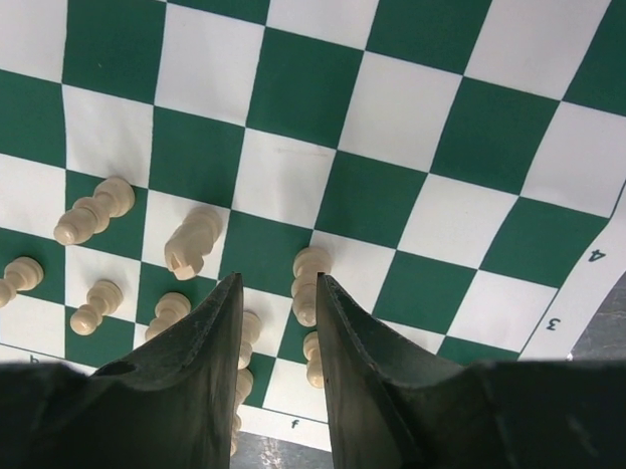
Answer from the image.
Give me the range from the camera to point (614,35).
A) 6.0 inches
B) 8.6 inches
A) 6.0 inches
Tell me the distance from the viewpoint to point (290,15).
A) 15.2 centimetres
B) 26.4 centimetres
A) 15.2 centimetres
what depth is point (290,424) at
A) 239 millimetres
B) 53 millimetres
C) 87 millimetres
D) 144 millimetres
A) 239 millimetres
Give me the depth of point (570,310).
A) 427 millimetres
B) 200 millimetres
B) 200 millimetres
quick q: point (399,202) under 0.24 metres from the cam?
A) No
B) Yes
B) Yes
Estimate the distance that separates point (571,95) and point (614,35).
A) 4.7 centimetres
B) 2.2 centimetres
B) 2.2 centimetres
